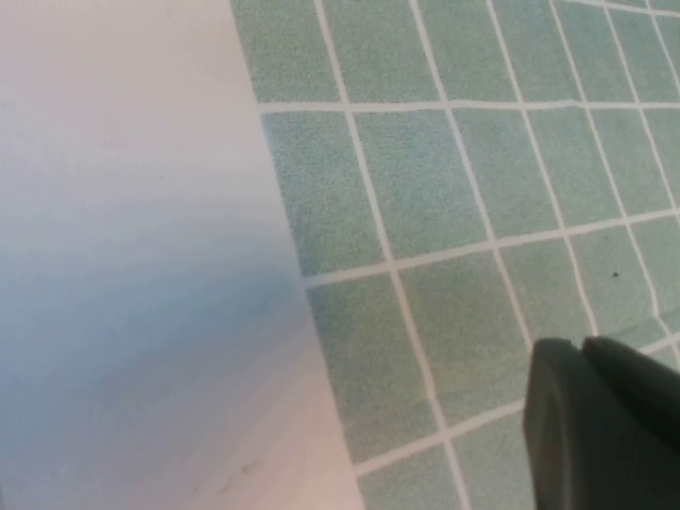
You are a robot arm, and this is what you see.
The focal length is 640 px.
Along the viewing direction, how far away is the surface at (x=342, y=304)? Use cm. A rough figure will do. 17 cm
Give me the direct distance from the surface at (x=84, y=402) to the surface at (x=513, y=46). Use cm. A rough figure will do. 19 cm
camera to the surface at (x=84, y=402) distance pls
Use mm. 127 mm
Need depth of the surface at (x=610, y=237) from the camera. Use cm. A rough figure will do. 24 cm
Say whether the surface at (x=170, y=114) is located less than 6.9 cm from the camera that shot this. no
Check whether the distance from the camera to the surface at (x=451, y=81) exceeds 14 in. no
